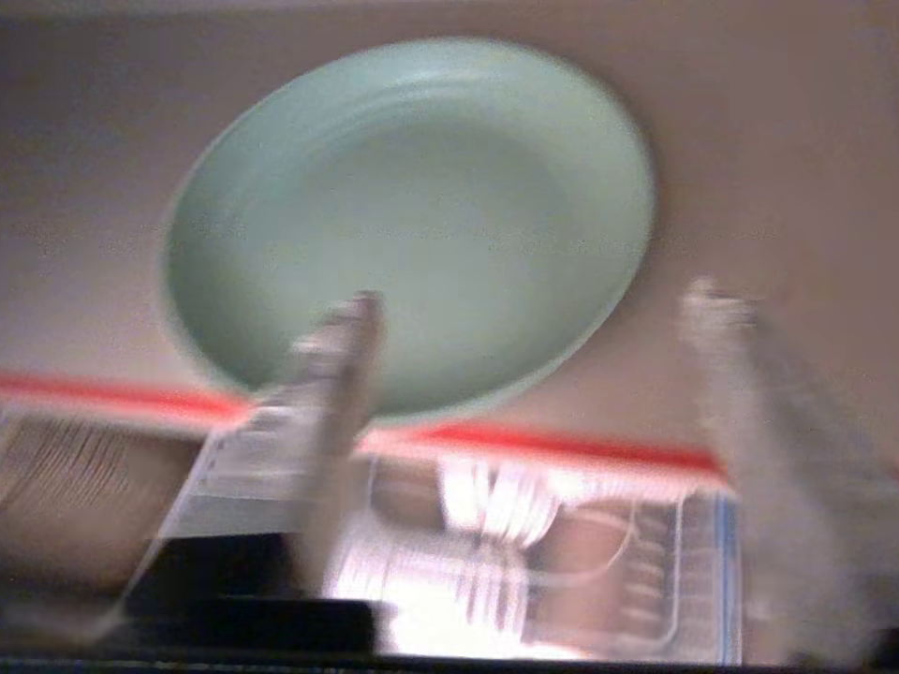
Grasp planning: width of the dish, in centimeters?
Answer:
Looks like 21.1 cm.
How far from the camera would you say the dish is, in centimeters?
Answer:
Roughly 28.5 cm.
